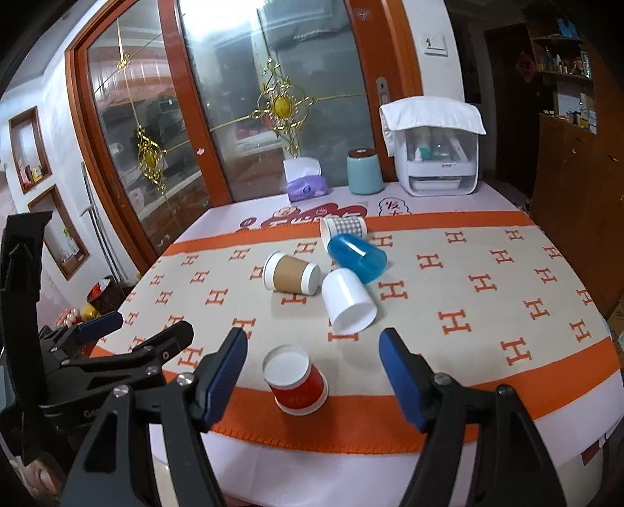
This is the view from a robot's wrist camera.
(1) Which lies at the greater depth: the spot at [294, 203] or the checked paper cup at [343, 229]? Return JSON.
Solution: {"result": "spot at [294, 203]"}
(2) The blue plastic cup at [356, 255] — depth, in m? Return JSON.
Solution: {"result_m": 0.389}
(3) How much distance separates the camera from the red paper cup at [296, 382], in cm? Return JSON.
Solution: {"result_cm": 21.9}
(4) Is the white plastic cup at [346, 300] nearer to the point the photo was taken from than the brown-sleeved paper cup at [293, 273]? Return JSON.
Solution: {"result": true}
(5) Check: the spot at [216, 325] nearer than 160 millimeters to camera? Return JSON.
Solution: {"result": false}
